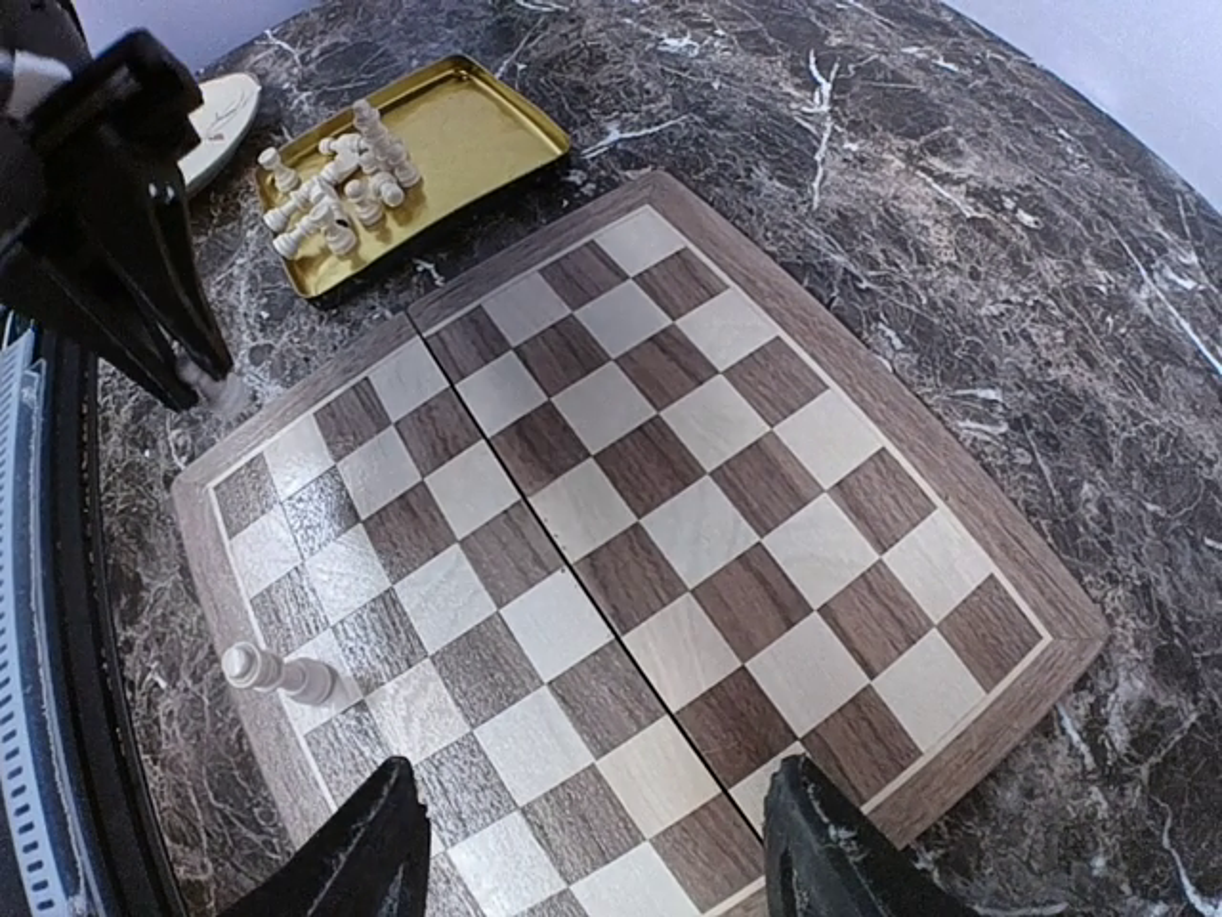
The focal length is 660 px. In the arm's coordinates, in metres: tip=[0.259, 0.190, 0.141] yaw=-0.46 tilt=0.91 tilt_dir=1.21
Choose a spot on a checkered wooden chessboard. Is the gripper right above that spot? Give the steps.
Checkered wooden chessboard: at (608, 562)
Where the gripper would land: (641, 776)
Gap right in the image ≈ -0.010 m
Gap up in the image ≈ 0.072 m
Image right, in the arm's axes = (cos(yaw), sin(yaw)) = (cos(-0.46), sin(-0.46)) = (0.896, -0.444)
Image up, in the arm's axes = (-sin(yaw), cos(yaw)) = (0.444, 0.896)
Move = gap right × image right + gap up × image up = -0.010 × (0.896, -0.444) + 0.072 × (0.444, 0.896) = (0.023, 0.069) m
Goal = tip + move = (0.259, 0.190) + (0.023, 0.069) = (0.282, 0.259) m
Length of the move = √(0.023² + 0.069²) = 0.073 m
Lined up (within 0.02 m)? 0.073 ≥ 0.02, so no
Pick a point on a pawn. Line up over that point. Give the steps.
Pawn: at (287, 180)
Where the gripper would land: (641, 776)
Gap right in the image ≈ -0.225 m
Gap up in the image ≈ 0.342 m
Image right, in the arm's axes = (cos(yaw), sin(yaw)) = (cos(-0.46), sin(-0.46)) = (0.896, -0.444)
Image up, in the arm's axes = (-sin(yaw), cos(yaw)) = (0.444, 0.896)
Move = gap right × image right + gap up × image up = -0.225 × (0.896, -0.444) + 0.342 × (0.444, 0.896) = (-0.050, 0.406) m
Goal = tip + move = (0.259, 0.190) + (-0.050, 0.406) = (0.209, 0.596) m
Length of the move = √((-0.050)² + 0.406²) = 0.409 m
Lined up to begin with (within 0.02 m)? 0.409 ≥ 0.02, so no
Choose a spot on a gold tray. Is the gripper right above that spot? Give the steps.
Gold tray: at (478, 138)
Where the gripper would land: (641, 776)
Gap right in the image ≈ -0.090 m
Gap up in the image ≈ 0.349 m
Image right, in the arm's axes = (cos(yaw), sin(yaw)) = (cos(-0.46), sin(-0.46)) = (0.896, -0.444)
Image up, in the arm's axes = (-sin(yaw), cos(yaw)) = (0.444, 0.896)
Move = gap right × image right + gap up × image up = -0.090 × (0.896, -0.444) + 0.349 × (0.444, 0.896) = (0.074, 0.353) m
Goal = tip + move = (0.259, 0.190) + (0.074, 0.353) = (0.333, 0.543) m
Length of the move = √(0.074² + 0.353²) = 0.361 m
Lined up (within 0.02 m)? 0.361 ≥ 0.02, so no
